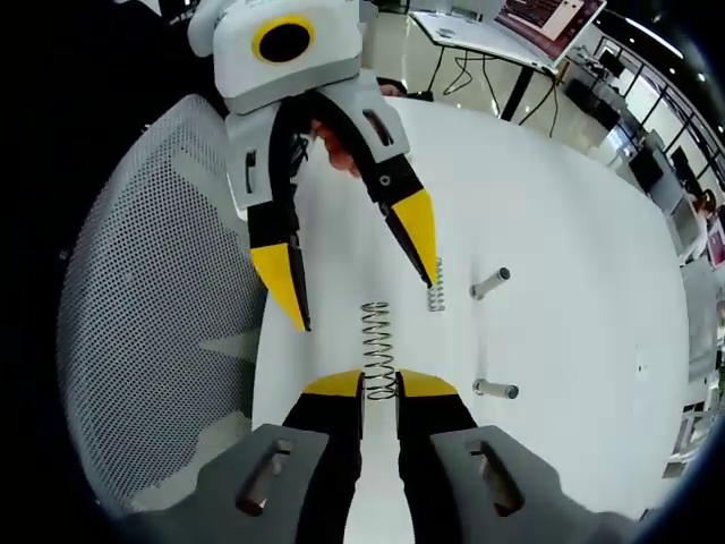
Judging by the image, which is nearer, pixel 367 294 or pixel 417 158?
pixel 367 294

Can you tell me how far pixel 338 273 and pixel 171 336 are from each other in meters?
0.168

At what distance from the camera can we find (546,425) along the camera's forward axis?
0.551 ft

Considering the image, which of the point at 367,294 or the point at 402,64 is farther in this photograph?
the point at 402,64

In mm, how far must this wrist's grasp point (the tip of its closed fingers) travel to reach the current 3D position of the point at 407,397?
44

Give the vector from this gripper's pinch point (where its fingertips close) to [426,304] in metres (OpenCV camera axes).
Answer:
(0.048, -0.028, 0.097)

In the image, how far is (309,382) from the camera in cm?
19.3

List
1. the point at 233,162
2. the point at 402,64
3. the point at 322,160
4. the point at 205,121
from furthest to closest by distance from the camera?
1. the point at 402,64
2. the point at 322,160
3. the point at 205,121
4. the point at 233,162

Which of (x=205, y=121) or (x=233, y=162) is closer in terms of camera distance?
(x=233, y=162)

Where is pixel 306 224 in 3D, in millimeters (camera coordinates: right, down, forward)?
(-72, -48, 255)

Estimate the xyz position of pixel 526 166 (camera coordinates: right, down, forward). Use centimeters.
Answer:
(25.4, -16.9, 30.9)

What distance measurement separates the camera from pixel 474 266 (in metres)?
0.239

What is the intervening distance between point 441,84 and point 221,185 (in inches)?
85.39

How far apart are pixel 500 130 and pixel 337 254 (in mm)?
374

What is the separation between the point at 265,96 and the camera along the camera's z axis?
91 millimetres

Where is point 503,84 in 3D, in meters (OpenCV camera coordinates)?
(1.431, -2.002, 1.726)

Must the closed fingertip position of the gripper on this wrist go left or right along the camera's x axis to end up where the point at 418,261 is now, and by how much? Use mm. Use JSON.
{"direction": "right", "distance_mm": 20}

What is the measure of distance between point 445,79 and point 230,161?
7.734ft

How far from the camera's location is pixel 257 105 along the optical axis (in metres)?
0.095

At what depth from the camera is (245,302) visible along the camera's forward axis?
22.4cm

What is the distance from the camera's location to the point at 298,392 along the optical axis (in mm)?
190

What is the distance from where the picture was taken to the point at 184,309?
0.505 feet

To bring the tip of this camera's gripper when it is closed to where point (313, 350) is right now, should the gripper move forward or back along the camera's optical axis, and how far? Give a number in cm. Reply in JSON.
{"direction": "forward", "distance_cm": 7.9}

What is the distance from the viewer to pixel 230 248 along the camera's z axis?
8.04 inches

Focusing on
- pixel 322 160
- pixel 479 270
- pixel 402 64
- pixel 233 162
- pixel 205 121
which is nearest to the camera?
pixel 233 162

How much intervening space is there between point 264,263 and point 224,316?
13.4cm

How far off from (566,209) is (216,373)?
0.510m
